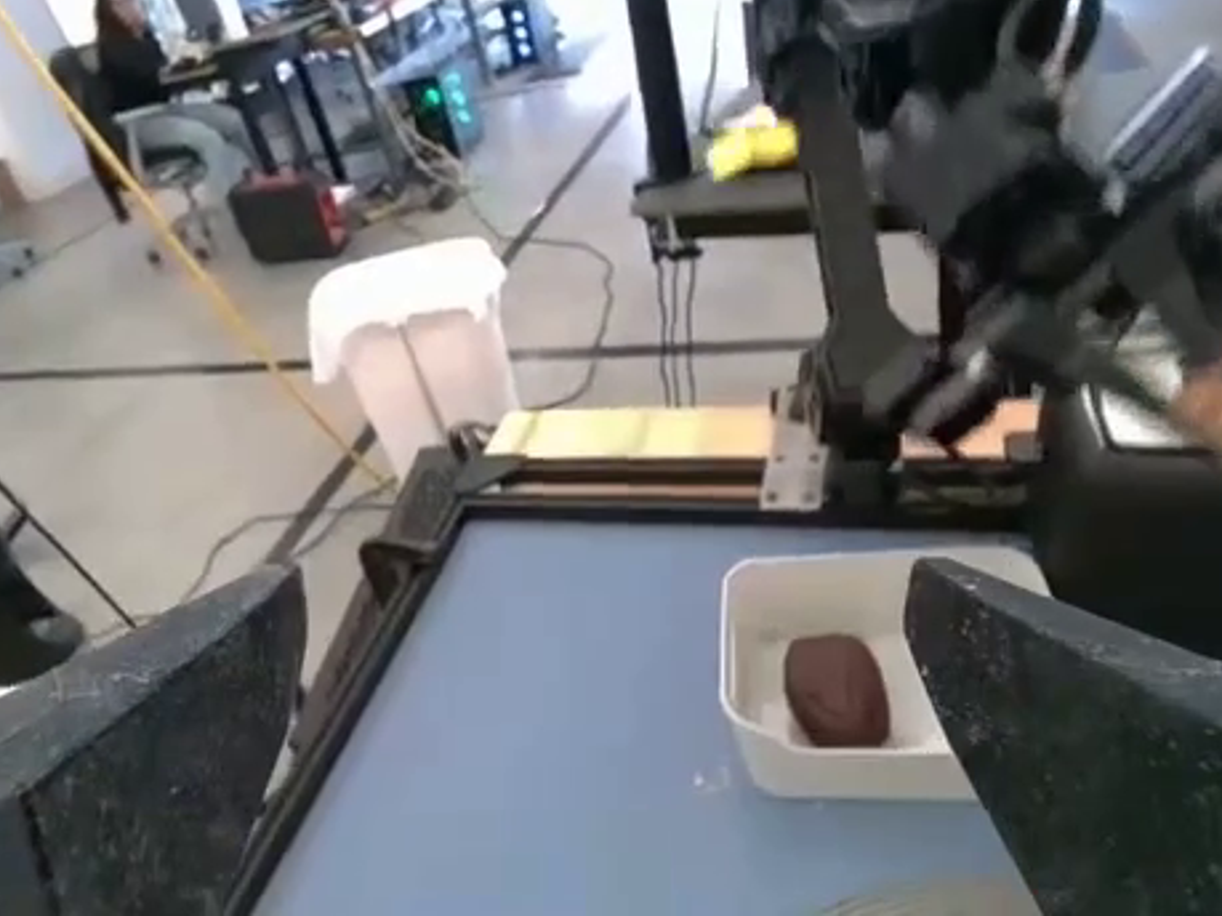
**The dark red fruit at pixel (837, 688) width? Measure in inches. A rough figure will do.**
The dark red fruit at pixel (837, 688): about 2 in.

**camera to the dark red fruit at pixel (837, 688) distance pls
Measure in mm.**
520 mm from the camera.

